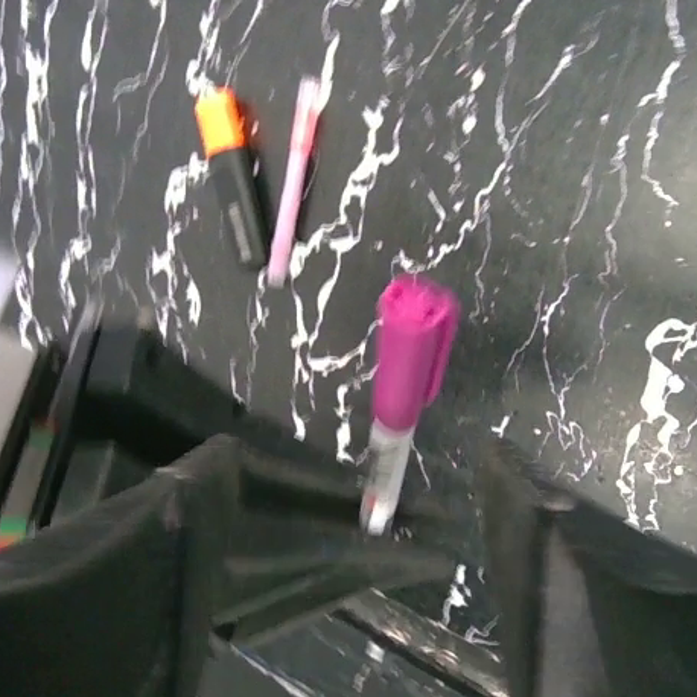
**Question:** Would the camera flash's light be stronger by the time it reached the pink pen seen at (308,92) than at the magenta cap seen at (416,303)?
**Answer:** no

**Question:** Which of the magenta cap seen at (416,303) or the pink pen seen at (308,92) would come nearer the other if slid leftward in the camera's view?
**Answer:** the magenta cap

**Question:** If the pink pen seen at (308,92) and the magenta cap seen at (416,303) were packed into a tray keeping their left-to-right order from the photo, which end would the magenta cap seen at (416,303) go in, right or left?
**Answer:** right

